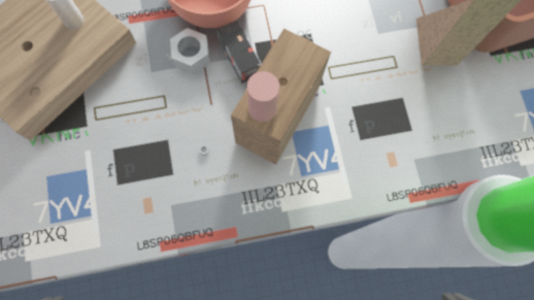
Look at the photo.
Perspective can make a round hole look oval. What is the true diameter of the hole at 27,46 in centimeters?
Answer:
Approximately 1.2 centimetres.
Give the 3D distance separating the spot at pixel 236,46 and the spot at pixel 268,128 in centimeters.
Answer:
Approximately 12.8 centimetres.
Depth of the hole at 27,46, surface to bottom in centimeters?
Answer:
Approximately 0.9 centimetres.
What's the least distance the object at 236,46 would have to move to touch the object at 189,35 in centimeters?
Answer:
Approximately 1.3 centimetres.
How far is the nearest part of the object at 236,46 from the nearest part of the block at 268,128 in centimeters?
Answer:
Approximately 1.3 centimetres.
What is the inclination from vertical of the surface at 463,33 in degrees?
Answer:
Approximately 0 degrees.
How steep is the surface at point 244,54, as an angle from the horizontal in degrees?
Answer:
Approximately 0 degrees.
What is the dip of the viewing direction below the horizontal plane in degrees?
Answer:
Approximately 73 degrees.
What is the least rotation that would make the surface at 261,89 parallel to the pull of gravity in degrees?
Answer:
Approximately 90 degrees.
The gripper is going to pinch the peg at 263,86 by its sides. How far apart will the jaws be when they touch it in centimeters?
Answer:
Approximately 2.5 centimetres.
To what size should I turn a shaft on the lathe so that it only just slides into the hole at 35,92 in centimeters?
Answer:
Approximately 1.1 centimetres.
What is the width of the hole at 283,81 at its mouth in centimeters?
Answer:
Approximately 0.8 centimetres.
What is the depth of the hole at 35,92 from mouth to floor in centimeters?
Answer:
Approximately 0.4 centimetres.
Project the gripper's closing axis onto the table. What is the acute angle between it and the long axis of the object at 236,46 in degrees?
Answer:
Approximately 64 degrees.
